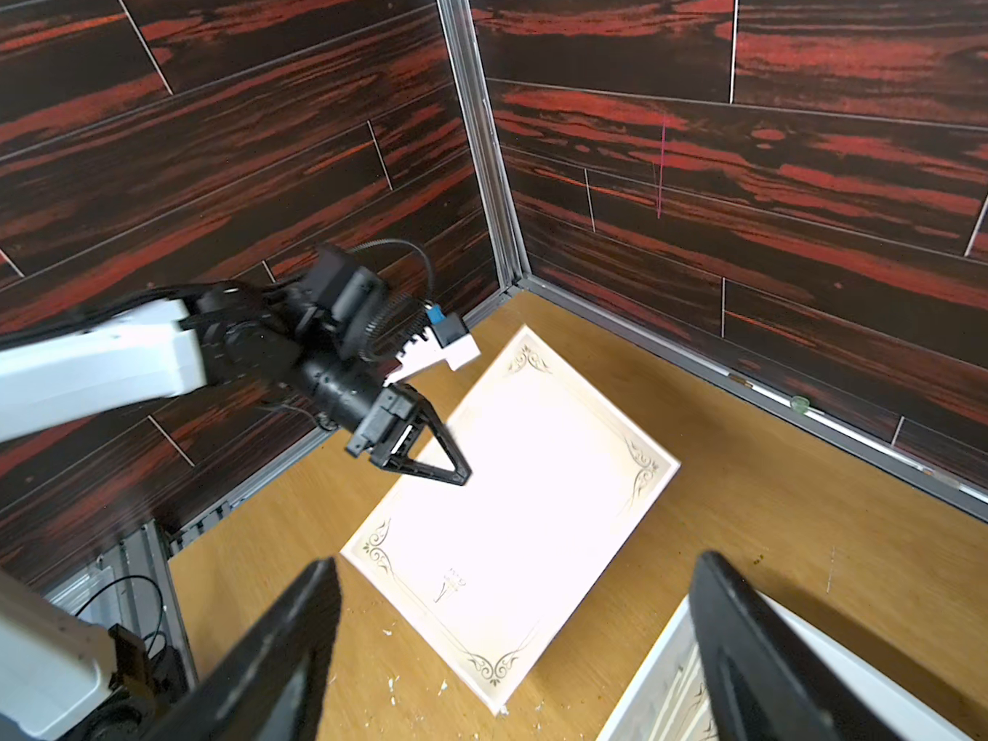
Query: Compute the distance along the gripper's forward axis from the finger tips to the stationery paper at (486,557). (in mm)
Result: It's 240 mm.
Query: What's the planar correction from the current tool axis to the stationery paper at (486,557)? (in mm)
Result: You'd move 17 mm to the left and 304 mm down.
